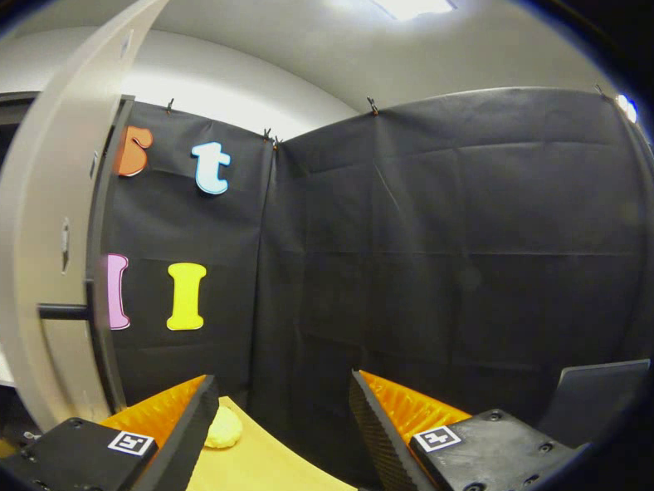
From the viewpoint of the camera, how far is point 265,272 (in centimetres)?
110.4

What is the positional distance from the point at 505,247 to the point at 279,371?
3.211 feet

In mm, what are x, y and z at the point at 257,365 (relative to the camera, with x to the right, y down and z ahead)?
(-289, 601, 1034)

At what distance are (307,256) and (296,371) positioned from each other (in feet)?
1.72

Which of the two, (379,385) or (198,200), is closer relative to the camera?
(379,385)

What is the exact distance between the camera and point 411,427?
3.12 inches

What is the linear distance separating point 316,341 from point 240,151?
3.194ft

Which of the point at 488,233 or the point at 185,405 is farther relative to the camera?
the point at 488,233

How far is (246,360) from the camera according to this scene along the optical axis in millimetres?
1037

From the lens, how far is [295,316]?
98.6 cm

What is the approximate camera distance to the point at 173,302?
836 mm

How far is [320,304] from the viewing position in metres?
0.94

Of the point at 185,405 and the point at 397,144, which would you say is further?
the point at 397,144

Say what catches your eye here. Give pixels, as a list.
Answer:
- door (55,226)
- wooden bench (246,484)

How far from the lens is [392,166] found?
87.4 cm

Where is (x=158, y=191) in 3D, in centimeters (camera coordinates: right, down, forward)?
(-60.8, -23.6, 81.3)

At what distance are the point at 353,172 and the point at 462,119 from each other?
48.2 cm

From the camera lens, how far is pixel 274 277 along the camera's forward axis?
1074mm
